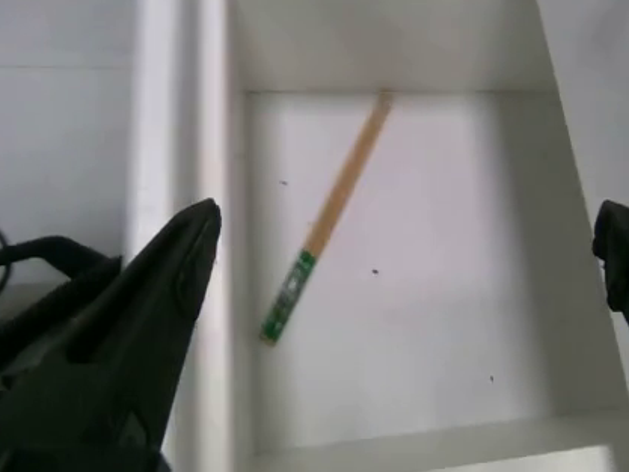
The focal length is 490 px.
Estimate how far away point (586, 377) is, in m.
0.384
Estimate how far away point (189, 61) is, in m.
0.241
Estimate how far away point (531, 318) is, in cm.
39.2
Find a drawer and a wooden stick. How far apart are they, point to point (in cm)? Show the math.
Drawer: pixel (436, 380), depth ~ 36.7 cm
Wooden stick: pixel (329, 213), depth ~ 39.5 cm
Gap in the image plane ~ 15.1 cm
Depth gap = 39.5 - 36.7 = 2.8 cm
Straight-line distance = sqrt(gap in the image plane**2 + depth gap**2) = sqrt(15.1**2 + 2.8**2) = 15.4 cm
